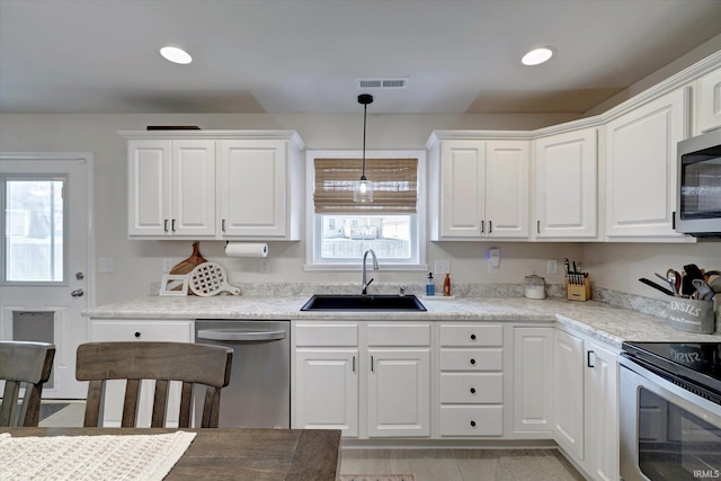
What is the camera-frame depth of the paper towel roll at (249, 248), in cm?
254.7
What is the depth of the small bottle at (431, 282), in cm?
264.5
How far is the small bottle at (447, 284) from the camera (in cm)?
268.0
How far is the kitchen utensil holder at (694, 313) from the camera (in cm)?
161.7
